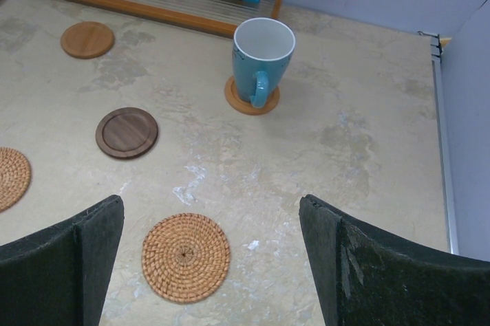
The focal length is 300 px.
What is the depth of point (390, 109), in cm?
48.8
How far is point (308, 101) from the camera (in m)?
0.488
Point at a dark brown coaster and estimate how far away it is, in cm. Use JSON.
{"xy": [126, 131], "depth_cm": 43.8}
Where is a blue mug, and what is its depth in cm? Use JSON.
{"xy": [264, 40], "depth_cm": 42.4}
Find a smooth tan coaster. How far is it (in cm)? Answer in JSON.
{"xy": [88, 37], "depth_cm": 52.3}
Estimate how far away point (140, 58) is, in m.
0.514
